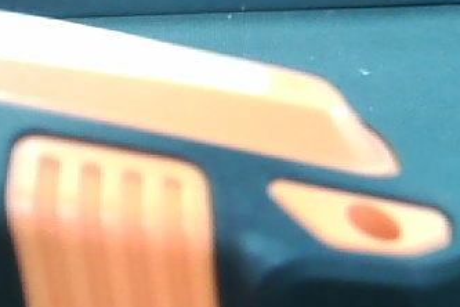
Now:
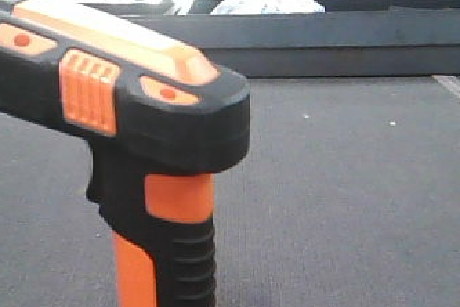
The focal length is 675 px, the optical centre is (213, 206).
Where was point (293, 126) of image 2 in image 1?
[352, 91]
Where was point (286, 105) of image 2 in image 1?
[334, 55]
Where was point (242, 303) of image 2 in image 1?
out of view
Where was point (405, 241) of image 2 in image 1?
out of view
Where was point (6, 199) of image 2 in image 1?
out of view
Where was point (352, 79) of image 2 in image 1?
[411, 9]
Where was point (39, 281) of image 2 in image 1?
out of view
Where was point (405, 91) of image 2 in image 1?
out of view
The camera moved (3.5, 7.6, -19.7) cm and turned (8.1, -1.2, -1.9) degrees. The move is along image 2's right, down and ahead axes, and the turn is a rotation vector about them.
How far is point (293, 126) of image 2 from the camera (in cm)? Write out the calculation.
Match in image 1: (352, 91)
Lens distortion: small
Corrected for the turn = (352, 91) rotated by (-8.1, 1.2, 1.9) degrees = (367, 192)
Disparity in x = 367 - 293 = 74 px
Pixels from centre = 367 - 213 = 154 px
Depth = (focal length * move right - pixels from centre * move ahead) / disparity = (675 * 3.5 - 154 * (-19.7)) / 74 = (2362.5 - (-3033.8)) / 74 = 5396.3 / 74 = 72.9 cm
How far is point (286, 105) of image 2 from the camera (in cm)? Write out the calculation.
Match in image 1: (334, 55)
Lens distortion: small
Corrected for the turn = (334, 55) rotated by (-8.1, 1.2, 1.9) degrees = (349, 157)
Disparity in x = 349 - 286 = 63 px
Pixels from centre = 349 - 213 = 136 px
Depth = (focal length * move right - pixels from centre * move ahead) / disparity = (675 * 3.5 - 136 * (-19.7)) / 63 = (2362.5 - (-2679.2)) / 63 = 5041.7 / 63 = 80.0 cm
